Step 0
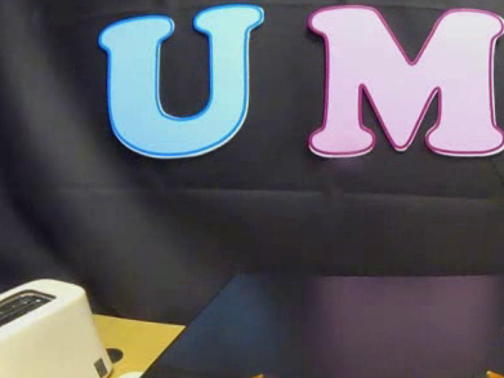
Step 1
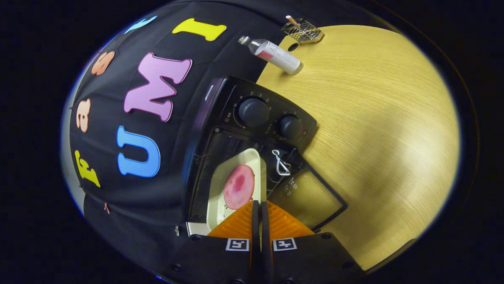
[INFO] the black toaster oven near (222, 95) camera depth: 140 millimeters.
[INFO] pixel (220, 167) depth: 192 millimeters.
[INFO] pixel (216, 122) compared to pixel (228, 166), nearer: Pixel (216, 122).
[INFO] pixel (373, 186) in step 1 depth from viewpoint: 125 millimeters.
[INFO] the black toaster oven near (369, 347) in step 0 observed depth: 285 millimeters.
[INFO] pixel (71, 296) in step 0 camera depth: 507 millimeters.
